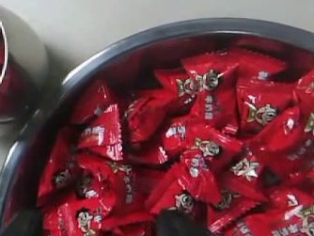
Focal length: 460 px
Between pixel (89, 37) and the red candies at (217, 150), the nearer to the camera turns out to be the red candies at (217, 150).
Pixel (248, 20) is at a depth of 23.5 cm.
The camera sees pixel (263, 207) at a depth of 24.6 cm.
The distance from the camera to pixel (90, 192) is 25.1 cm.
Between pixel (73, 122) and the red candies at (217, 150), the distance is 7.7 cm.
As the crow flies, pixel (90, 192) to pixel (248, 20) is 12.1 cm.
The actual distance between pixel (98, 37) and pixel (89, 37) is close to 0.5 cm.
The vector from pixel (85, 76) to pixel (263, 207) has a length of 11.3 cm.
